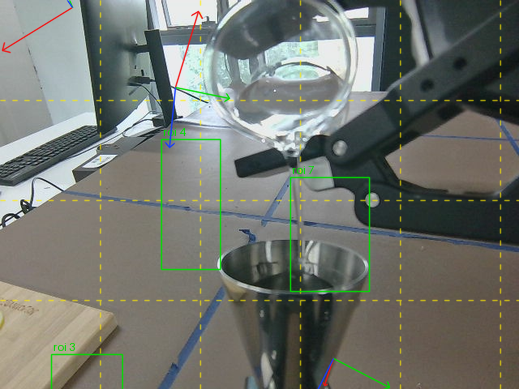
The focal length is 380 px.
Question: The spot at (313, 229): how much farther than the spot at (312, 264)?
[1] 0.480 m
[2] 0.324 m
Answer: 2

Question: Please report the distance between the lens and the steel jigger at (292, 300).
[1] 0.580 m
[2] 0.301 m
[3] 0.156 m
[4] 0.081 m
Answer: 3

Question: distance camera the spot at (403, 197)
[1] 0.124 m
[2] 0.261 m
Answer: 1

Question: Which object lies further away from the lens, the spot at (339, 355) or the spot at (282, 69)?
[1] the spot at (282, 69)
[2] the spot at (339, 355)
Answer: 2

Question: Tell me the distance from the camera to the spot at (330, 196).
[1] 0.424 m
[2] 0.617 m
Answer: 2

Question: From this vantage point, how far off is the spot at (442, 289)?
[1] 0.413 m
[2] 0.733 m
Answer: 1

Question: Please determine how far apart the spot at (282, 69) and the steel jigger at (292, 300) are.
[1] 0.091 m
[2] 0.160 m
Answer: 1

